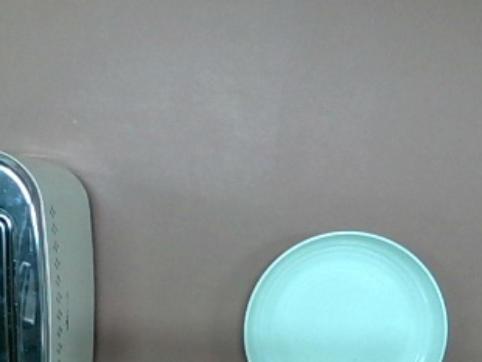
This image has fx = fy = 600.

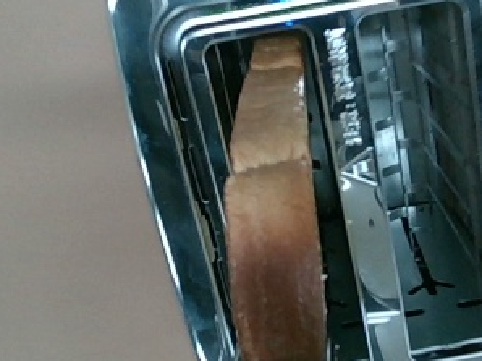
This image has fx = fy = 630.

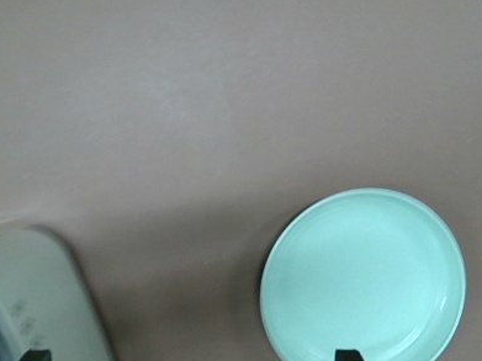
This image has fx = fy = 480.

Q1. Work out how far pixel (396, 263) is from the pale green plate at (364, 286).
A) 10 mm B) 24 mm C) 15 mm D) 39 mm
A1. D) 39 mm

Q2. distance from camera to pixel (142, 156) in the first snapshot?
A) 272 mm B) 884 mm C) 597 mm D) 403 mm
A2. C) 597 mm

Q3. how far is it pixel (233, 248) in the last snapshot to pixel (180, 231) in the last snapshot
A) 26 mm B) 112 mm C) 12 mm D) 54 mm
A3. D) 54 mm

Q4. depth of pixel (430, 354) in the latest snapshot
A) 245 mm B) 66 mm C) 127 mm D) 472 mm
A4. D) 472 mm

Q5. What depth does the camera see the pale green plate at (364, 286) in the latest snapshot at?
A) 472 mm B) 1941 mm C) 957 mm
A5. A) 472 mm

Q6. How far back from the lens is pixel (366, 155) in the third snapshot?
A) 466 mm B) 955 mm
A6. A) 466 mm

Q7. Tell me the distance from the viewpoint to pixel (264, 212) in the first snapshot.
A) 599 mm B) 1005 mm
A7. A) 599 mm

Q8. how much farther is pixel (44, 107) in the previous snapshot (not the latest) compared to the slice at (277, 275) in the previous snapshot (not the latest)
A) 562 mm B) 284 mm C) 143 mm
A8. B) 284 mm

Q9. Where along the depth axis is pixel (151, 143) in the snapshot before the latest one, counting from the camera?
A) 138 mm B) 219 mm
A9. B) 219 mm

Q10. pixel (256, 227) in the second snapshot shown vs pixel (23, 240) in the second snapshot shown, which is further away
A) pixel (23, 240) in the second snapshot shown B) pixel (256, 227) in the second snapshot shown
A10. A) pixel (23, 240) in the second snapshot shown

